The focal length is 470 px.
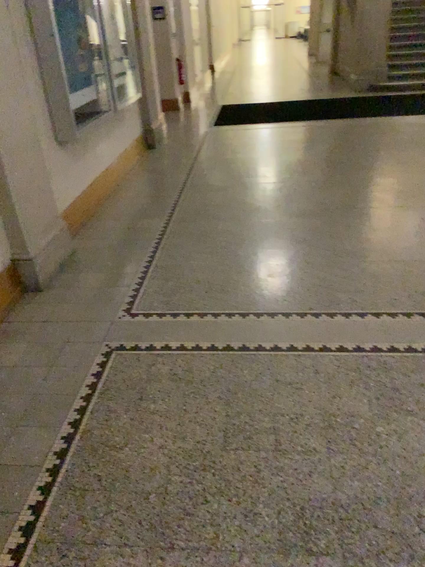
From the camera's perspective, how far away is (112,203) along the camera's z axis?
14.6 ft

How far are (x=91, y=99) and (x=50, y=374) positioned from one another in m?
2.99

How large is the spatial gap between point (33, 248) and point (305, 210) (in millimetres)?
2226

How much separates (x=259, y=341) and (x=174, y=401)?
22.9 inches

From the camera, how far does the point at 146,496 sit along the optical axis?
1.67 metres

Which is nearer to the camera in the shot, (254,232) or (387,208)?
(254,232)

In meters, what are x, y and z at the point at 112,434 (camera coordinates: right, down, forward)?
(-0.41, 0.65, 1.94)

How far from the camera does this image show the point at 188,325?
8.56 ft

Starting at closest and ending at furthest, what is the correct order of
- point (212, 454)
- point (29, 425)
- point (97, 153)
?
point (212, 454)
point (29, 425)
point (97, 153)

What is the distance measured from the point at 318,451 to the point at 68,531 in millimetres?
939

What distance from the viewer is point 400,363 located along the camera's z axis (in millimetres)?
2209

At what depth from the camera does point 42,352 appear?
2.47m

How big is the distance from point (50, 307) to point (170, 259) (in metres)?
0.90

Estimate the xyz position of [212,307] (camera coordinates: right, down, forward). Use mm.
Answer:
(6, 180, 2758)

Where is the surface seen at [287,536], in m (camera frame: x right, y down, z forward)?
(0.25, 0.83, 1.51)

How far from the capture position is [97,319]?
272cm

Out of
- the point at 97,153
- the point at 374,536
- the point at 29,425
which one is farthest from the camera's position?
the point at 97,153

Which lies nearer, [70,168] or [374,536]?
[374,536]

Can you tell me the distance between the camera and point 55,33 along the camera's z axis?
361 centimetres

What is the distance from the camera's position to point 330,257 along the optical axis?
10.7ft

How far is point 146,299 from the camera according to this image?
2887mm

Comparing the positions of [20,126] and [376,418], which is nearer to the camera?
[376,418]

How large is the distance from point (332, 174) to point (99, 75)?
98.0 inches
